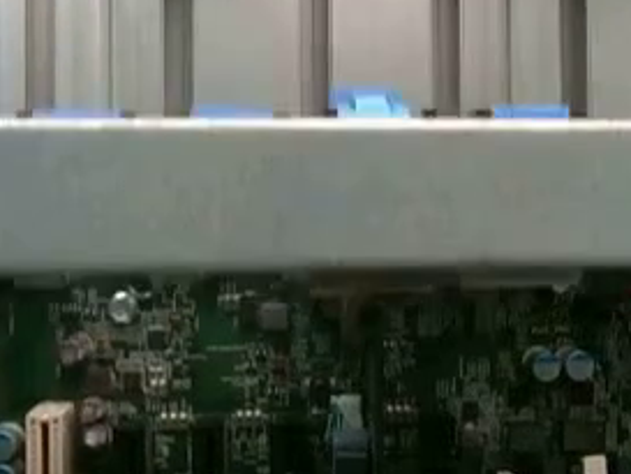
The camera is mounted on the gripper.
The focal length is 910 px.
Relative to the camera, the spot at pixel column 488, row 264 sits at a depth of 10.2cm.
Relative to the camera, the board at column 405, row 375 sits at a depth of 25.3cm.
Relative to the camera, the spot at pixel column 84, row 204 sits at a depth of 10.0cm.
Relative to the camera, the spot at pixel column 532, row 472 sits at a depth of 24.7cm.
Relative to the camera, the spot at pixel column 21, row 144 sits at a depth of 9.9cm.
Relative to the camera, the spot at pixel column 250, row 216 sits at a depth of 10.0cm.
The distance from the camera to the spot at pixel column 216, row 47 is 26.7cm.
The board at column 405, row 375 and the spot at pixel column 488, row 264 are 15.5cm apart.
